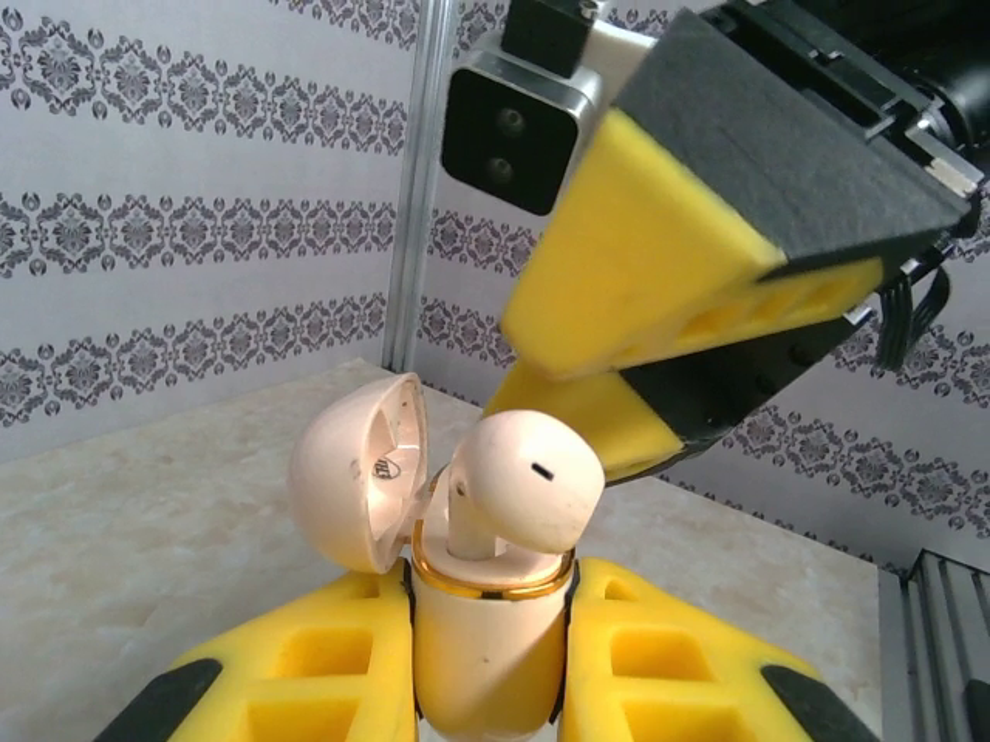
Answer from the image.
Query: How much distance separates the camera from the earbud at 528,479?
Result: About 2.6 inches from the camera.
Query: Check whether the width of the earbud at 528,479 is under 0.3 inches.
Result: no
